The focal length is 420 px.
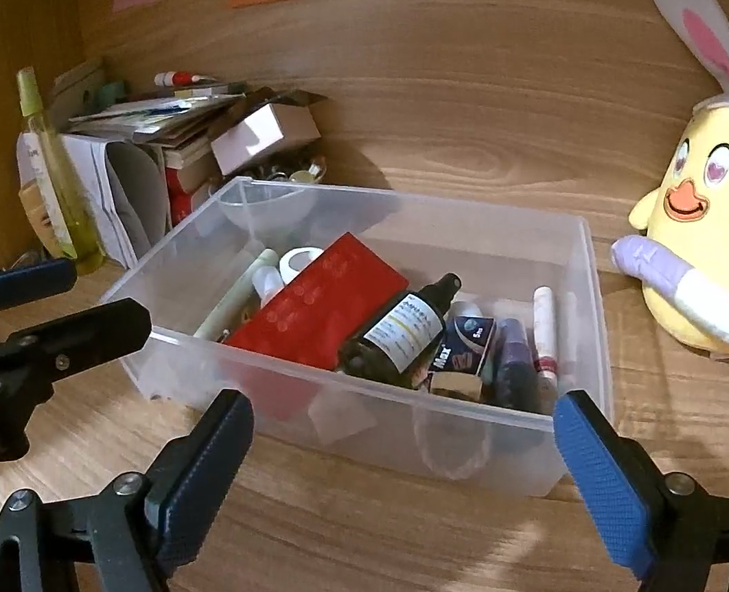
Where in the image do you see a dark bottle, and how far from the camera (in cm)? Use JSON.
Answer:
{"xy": [402, 331], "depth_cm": 22.5}

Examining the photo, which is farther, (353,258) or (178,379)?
(353,258)

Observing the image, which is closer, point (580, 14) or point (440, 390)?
point (440, 390)

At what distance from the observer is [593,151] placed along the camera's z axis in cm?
30.6

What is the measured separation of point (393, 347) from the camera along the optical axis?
0.718 ft

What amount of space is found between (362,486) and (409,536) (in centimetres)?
3.7

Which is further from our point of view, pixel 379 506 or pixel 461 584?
pixel 379 506

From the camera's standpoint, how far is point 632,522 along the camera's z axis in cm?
6.0

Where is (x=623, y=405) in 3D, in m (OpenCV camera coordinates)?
(0.156, 0.068, 0.217)

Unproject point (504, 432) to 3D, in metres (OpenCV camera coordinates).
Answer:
(0.052, 0.052, 0.149)

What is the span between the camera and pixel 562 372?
221 millimetres

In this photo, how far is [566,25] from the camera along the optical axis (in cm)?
25.1

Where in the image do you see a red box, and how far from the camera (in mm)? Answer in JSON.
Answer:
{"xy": [320, 311], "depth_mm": 254}

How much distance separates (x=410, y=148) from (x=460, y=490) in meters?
0.291

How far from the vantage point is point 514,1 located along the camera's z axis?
0.255m

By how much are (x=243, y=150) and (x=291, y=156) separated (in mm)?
51

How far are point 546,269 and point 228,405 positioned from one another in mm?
239

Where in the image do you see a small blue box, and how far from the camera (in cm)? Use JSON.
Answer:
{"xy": [467, 348], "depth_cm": 22.6}

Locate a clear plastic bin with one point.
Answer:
[587, 269]

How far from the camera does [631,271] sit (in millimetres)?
230

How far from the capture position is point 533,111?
0.307 metres
